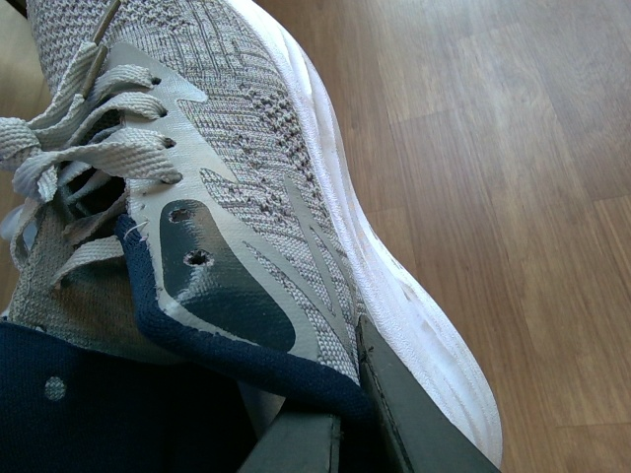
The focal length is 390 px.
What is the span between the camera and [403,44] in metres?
0.62

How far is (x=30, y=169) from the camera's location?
0.10 meters

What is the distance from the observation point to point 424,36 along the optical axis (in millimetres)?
615

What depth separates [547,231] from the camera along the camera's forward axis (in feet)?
1.55

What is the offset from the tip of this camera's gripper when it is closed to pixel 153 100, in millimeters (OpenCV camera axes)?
(-50, -59, 1)

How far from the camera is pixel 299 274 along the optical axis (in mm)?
75

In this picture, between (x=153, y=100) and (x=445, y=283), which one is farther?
(x=445, y=283)

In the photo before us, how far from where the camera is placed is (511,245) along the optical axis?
47.9cm

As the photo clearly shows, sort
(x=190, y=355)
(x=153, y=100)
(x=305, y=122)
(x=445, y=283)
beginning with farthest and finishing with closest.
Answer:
(x=445, y=283) > (x=305, y=122) > (x=153, y=100) > (x=190, y=355)

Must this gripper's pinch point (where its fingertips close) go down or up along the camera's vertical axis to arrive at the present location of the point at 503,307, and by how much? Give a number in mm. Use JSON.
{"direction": "down", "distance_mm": 56}

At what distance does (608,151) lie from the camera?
479 millimetres

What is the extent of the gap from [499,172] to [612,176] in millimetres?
126

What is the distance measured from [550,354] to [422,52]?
463 mm

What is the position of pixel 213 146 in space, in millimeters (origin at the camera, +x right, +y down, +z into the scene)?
(-25, -23, 94)

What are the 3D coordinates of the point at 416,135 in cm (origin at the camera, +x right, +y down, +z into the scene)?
(14.5, -15.2, 56.3)

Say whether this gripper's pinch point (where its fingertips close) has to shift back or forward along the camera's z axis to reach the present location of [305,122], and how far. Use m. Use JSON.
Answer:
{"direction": "forward", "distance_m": 0.039}

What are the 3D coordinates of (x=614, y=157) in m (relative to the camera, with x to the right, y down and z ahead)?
(0.365, -0.103, 0.475)

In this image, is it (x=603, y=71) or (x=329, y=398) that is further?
(x=603, y=71)

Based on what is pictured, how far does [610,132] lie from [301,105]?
0.51 metres

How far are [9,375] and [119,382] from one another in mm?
25

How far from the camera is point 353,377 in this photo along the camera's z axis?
0.242 feet

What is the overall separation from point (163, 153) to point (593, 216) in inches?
20.59

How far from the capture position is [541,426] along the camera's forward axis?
16.24 inches

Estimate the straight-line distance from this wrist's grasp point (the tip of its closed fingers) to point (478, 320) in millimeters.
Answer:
413

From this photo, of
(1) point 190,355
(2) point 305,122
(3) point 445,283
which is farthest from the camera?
(3) point 445,283

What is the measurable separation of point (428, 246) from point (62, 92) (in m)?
0.46
